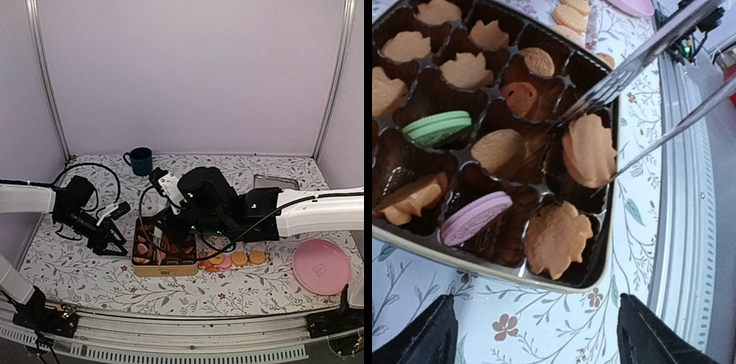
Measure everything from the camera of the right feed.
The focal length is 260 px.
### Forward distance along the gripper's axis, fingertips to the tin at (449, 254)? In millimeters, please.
17 mm.

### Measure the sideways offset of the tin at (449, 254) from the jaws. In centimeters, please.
Left: 3.8 cm.

